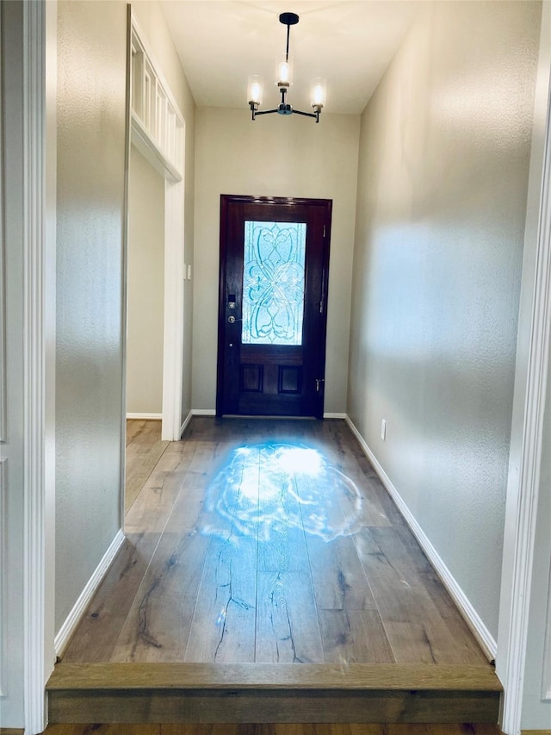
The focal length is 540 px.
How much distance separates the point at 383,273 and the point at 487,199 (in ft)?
5.69

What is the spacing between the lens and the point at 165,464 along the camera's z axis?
3660mm

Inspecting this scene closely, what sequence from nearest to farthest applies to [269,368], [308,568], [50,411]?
[50,411]
[308,568]
[269,368]

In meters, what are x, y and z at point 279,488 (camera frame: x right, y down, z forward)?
(0.02, 0.73, 3.25)

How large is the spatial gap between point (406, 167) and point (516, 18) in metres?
1.40

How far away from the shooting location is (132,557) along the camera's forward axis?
238 centimetres

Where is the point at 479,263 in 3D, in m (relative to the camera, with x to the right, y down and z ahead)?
(0.76, -0.39, 2.01)

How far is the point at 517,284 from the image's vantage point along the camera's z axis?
1670mm

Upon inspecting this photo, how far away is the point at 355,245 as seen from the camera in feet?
16.2

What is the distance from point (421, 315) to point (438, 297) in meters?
0.27

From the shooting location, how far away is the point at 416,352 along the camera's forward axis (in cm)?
279

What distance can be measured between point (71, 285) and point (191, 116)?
3.39 m

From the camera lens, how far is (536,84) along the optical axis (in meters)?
1.57

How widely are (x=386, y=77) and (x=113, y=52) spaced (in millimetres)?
2384

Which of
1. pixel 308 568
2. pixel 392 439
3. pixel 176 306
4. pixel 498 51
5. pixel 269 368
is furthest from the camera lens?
pixel 269 368

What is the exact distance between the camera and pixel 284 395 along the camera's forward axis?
5121 millimetres

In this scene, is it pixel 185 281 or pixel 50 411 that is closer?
pixel 50 411

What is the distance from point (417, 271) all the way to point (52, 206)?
1897 mm

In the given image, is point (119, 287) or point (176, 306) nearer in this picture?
point (119, 287)

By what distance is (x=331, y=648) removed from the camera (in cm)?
178

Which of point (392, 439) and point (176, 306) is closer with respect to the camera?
point (392, 439)

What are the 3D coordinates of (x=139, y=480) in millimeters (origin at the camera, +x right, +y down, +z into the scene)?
(-838, 697, 3316)

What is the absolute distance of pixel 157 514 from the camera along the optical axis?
9.25ft
